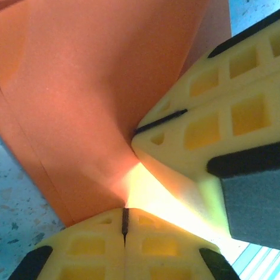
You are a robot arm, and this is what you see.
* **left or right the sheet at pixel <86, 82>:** left
